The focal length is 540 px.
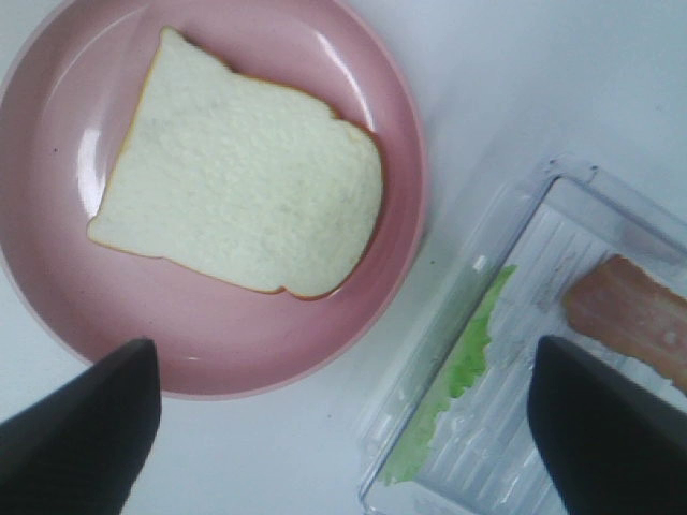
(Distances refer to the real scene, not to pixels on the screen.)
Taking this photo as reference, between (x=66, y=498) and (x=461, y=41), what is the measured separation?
273 mm

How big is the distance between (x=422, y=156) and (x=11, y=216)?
7.75 inches

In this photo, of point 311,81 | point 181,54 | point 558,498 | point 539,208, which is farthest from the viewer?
point 558,498

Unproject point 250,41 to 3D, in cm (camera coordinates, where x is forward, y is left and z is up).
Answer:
(27.3, 4.7, 10.0)

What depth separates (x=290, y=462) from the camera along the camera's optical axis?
0.999 feet

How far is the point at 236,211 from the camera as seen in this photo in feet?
0.854

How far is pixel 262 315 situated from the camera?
28.8cm

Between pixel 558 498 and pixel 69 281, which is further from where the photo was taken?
pixel 558 498

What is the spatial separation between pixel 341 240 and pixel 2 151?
0.163m

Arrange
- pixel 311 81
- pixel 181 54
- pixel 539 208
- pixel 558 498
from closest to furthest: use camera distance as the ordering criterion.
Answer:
pixel 181 54 → pixel 311 81 → pixel 539 208 → pixel 558 498

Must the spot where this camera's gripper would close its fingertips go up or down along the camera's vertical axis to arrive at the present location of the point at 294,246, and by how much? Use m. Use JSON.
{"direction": "up", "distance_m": 0.028}

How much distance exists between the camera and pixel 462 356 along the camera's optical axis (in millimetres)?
287

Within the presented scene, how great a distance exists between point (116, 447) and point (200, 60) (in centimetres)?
20.0

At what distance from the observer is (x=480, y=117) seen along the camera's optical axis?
29.4cm

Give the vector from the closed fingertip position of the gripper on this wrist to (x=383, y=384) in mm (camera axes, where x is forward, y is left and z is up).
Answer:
(185, -22, -52)

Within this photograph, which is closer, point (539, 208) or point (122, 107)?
point (122, 107)

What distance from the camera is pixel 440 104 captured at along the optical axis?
0.956ft

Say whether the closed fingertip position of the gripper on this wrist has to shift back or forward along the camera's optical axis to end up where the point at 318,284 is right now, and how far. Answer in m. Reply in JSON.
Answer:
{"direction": "forward", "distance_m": 0.150}

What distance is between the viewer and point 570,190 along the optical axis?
30.3cm

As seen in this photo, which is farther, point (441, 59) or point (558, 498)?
point (558, 498)

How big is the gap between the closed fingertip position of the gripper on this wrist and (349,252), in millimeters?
152

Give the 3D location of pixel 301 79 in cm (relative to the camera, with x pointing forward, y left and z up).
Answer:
(27.7, 2.2, 8.2)

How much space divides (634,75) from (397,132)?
0.462 feet

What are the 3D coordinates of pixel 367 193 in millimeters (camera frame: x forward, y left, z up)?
(267, -12, 23)

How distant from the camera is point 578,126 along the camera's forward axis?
0.300 metres

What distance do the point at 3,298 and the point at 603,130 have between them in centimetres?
33.5

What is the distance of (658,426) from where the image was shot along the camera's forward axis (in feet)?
0.279
